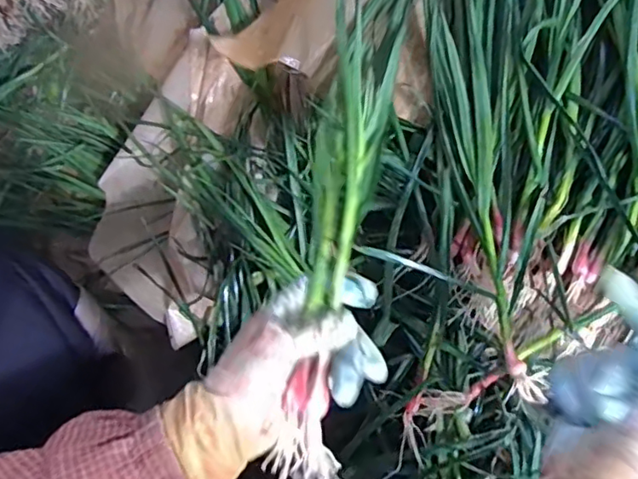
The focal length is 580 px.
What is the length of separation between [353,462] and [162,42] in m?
0.569

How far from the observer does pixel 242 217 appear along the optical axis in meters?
0.632

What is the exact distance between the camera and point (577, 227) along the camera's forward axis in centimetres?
49.6

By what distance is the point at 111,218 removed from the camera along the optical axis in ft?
2.448

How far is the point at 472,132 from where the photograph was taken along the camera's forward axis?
1.781ft

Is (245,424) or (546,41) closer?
(245,424)

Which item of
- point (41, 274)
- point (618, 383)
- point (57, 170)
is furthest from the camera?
point (57, 170)

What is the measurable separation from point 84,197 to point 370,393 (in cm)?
48.5

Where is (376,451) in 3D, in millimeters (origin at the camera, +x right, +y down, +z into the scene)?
(51, 186, 523)

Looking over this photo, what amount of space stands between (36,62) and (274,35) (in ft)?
1.363

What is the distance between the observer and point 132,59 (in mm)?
795

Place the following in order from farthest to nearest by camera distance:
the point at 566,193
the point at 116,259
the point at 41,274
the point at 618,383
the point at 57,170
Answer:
the point at 57,170 > the point at 116,259 > the point at 566,193 > the point at 41,274 > the point at 618,383

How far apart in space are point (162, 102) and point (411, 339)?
404 mm

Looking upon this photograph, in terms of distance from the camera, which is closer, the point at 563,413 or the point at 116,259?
the point at 563,413

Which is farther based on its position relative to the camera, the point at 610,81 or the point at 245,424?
the point at 610,81

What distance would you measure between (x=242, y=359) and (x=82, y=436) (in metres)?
0.105

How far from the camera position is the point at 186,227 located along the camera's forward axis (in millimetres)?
634

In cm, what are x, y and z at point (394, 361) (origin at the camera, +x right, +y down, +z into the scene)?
(7.1, 11.3, 54.4)

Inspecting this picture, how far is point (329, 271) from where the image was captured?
412 mm

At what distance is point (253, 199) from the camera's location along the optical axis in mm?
631

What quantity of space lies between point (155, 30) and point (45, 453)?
579 millimetres

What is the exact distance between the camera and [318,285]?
409 millimetres

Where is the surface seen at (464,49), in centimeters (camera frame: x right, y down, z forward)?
(14.6, -19.0, 56.0)
